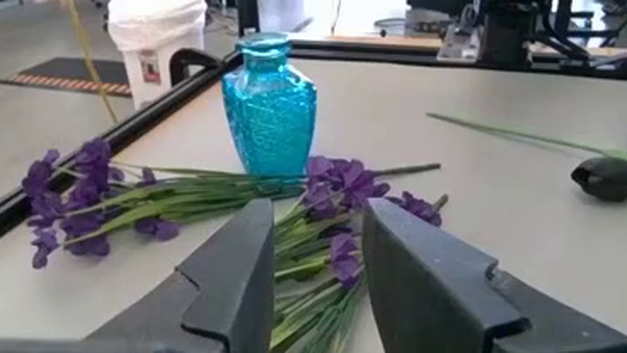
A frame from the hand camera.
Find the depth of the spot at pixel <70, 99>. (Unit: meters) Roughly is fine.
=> 3.05m
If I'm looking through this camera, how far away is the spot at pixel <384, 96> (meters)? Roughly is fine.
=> 0.66m
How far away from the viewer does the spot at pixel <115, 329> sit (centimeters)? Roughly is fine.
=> 6cm
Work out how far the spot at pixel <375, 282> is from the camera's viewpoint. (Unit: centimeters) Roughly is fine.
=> 10cm
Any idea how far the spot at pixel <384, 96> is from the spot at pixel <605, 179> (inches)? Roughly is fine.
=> 11in
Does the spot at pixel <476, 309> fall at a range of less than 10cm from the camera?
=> yes
